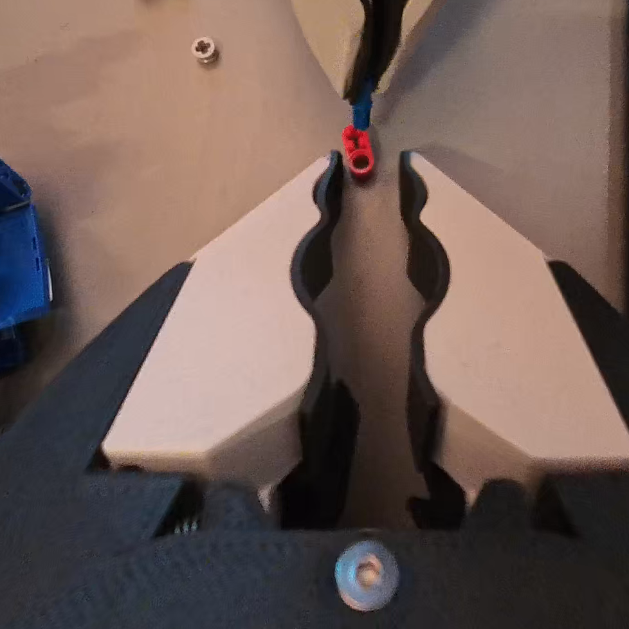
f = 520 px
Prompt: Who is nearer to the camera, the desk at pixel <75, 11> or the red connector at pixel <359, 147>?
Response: red connector

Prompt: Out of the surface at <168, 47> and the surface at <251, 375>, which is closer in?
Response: surface at <251, 375>

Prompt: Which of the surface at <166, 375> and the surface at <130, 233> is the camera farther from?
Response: surface at <130, 233>

